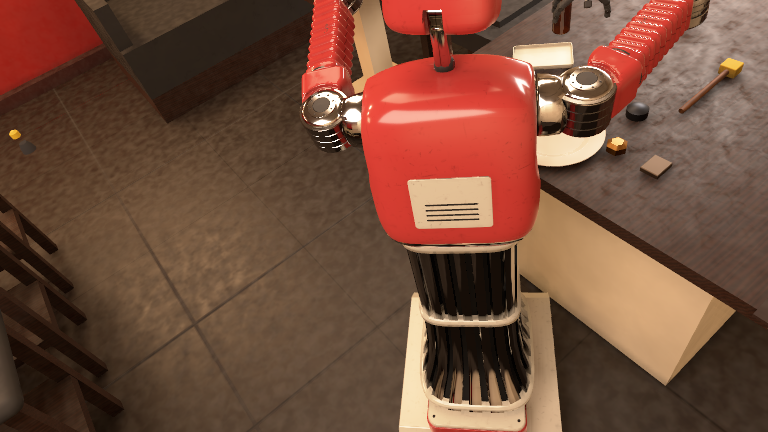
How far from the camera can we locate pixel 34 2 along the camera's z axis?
3479mm

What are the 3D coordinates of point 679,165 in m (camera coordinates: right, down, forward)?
(0.717, -0.123, 1.267)

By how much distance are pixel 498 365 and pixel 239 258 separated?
4.421 feet

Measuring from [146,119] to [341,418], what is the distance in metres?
2.36

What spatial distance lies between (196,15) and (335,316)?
197.4 centimetres

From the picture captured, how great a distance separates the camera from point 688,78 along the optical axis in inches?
57.38

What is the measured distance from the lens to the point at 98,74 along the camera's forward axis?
3750mm

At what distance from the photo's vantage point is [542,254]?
179.6 cm

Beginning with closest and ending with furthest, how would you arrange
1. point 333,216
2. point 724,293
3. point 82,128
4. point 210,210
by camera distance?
point 724,293, point 333,216, point 210,210, point 82,128

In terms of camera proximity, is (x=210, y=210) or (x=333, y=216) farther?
(x=210, y=210)

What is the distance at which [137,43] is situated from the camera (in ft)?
9.41

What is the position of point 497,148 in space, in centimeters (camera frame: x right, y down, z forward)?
(19.1, -11.3, 87.6)

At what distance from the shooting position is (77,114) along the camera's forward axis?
3445 mm

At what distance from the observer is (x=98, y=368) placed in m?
2.06

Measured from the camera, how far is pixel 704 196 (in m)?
1.20

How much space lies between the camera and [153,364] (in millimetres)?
2079

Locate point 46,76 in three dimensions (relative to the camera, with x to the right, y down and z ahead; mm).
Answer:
(-2385, -986, 3688)

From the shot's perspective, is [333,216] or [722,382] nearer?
[722,382]

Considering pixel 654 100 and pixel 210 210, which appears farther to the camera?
pixel 210 210

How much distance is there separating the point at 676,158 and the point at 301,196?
1681mm

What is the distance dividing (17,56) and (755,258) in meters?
4.29

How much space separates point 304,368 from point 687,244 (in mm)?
1350

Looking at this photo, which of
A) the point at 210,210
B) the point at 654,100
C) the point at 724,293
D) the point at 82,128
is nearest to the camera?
the point at 724,293
